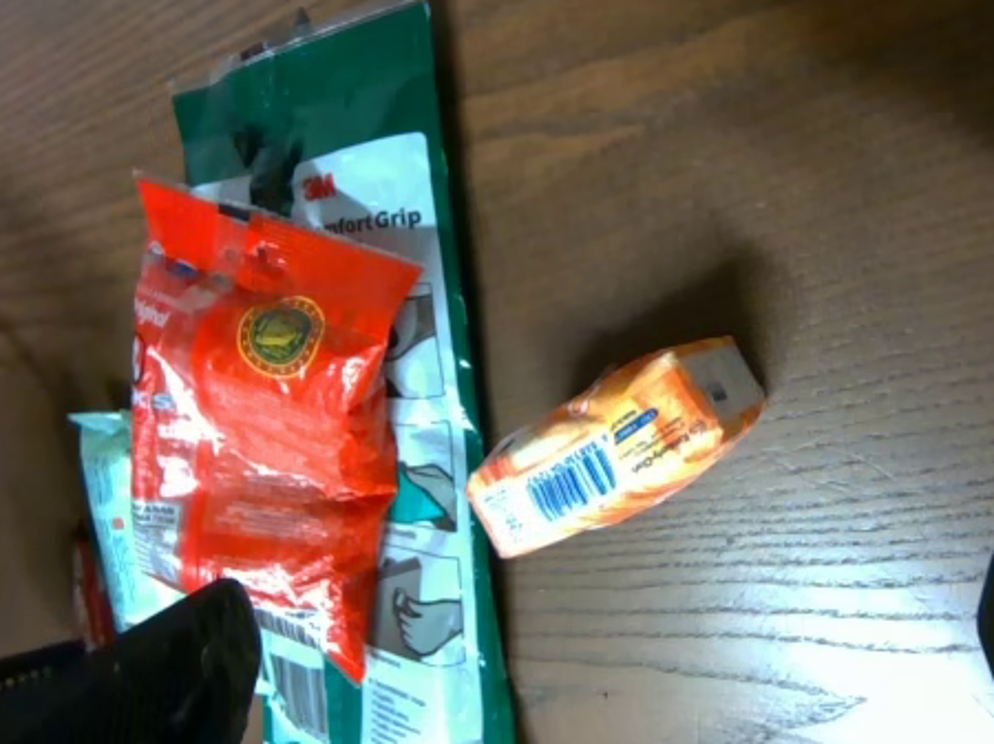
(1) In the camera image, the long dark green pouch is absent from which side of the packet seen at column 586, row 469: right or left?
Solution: right
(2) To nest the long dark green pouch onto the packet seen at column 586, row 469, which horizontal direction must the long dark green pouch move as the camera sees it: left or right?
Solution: right
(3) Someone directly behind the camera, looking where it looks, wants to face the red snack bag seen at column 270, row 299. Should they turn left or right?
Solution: left
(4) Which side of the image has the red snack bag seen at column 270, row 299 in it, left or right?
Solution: left
